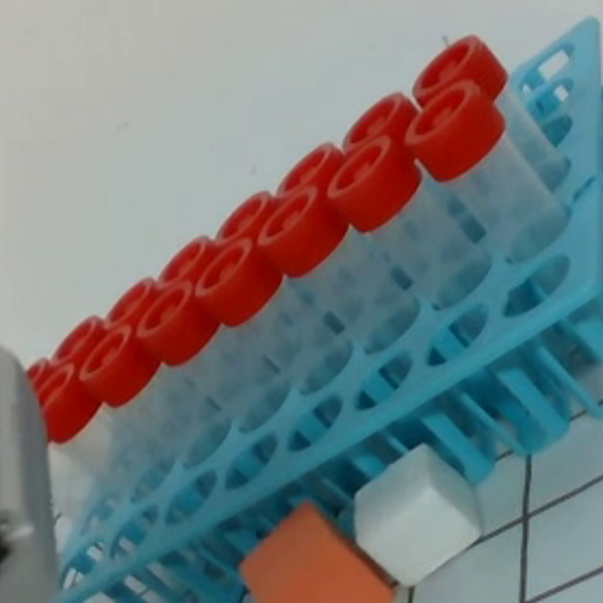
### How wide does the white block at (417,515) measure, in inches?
1.7 in

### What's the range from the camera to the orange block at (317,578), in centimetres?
43.2 cm

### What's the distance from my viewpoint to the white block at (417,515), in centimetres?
42.5 cm

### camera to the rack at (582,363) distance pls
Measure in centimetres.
44.1 cm

